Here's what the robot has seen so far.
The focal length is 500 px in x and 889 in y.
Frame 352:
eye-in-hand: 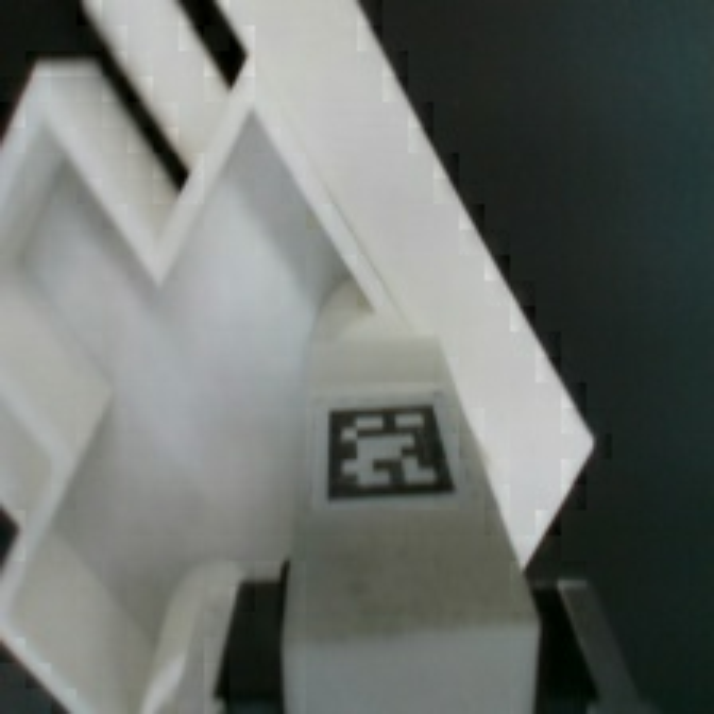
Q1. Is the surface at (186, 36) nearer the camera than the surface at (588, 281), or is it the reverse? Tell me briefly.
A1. the surface at (186, 36)

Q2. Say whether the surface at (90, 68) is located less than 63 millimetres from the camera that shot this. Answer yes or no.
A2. no

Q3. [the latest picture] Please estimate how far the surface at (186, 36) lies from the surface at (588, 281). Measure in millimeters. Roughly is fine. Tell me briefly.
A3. Around 119 millimetres, point to point.

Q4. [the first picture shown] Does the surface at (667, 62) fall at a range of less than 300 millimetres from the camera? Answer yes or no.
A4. yes

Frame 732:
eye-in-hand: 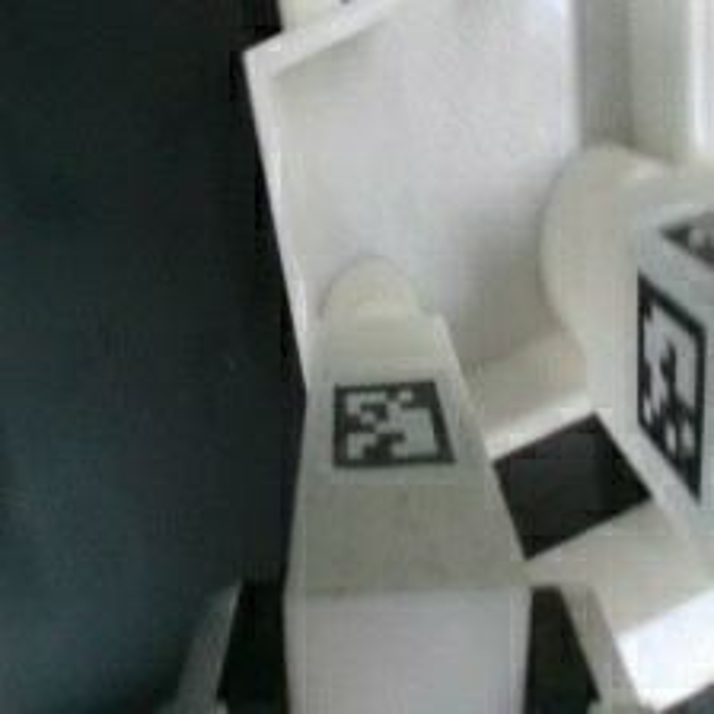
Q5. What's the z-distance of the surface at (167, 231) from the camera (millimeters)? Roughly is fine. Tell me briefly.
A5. Approximately 142 millimetres.

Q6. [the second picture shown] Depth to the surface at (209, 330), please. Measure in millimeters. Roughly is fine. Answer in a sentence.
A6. It's roughly 149 millimetres from the lens.

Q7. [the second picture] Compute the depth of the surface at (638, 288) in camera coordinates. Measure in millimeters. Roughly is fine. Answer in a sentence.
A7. It's roughly 100 millimetres from the lens.

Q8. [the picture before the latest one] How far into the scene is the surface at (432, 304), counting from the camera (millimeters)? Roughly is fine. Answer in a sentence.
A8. It's 119 millimetres away.

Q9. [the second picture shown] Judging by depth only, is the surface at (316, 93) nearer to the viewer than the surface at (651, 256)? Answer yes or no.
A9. no

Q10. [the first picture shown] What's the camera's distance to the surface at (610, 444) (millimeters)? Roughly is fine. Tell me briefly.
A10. Approximately 164 millimetres.

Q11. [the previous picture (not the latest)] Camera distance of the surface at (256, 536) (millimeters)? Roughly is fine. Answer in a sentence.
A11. The surface at (256, 536) sits about 155 millimetres away.

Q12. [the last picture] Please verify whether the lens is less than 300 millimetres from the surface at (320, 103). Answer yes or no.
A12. yes

